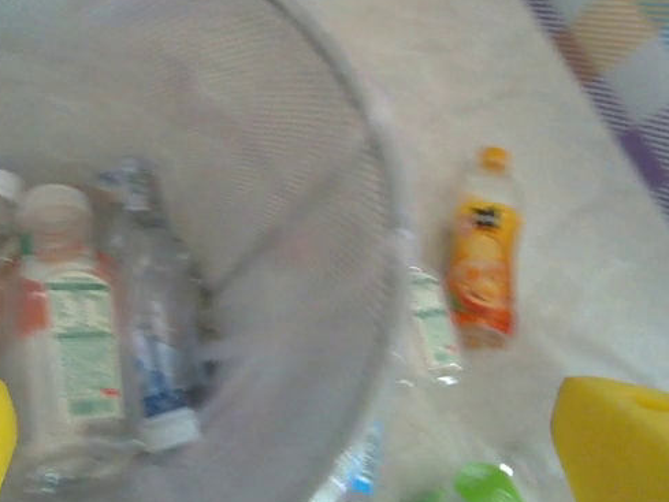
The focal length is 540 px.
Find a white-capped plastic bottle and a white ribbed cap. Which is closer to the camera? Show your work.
White-capped plastic bottle: at (69, 365), depth ≈ 24.3 cm
White ribbed cap: at (2, 182), depth ≈ 35.0 cm
Comparison: 24.3 < 35.0
Answer: white-capped plastic bottle
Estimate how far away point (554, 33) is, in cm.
79.6
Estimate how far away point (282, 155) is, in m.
0.267
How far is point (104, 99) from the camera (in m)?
0.309
